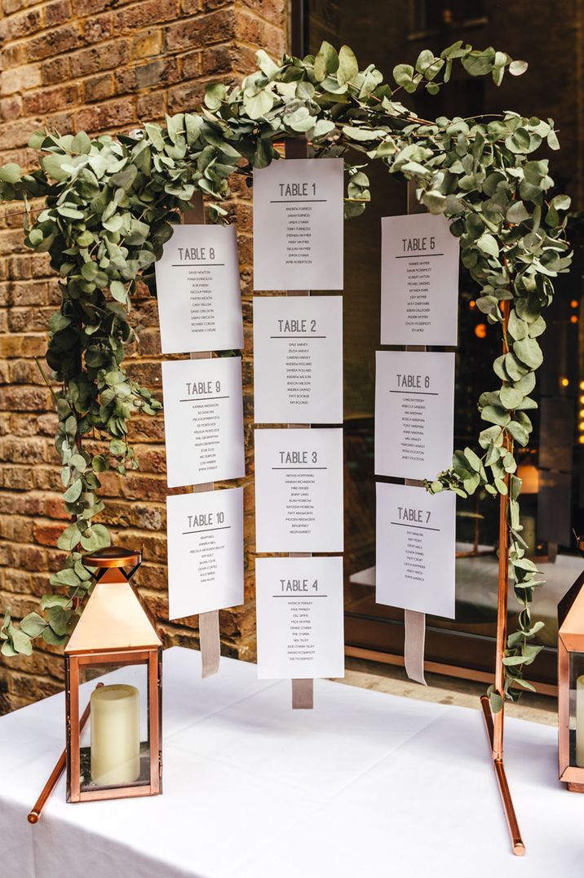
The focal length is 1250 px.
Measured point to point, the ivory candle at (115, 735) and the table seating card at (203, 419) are 0.54 m apart.
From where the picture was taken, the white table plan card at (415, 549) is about 2.08 m away.
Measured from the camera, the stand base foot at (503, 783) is 1.92 m away.
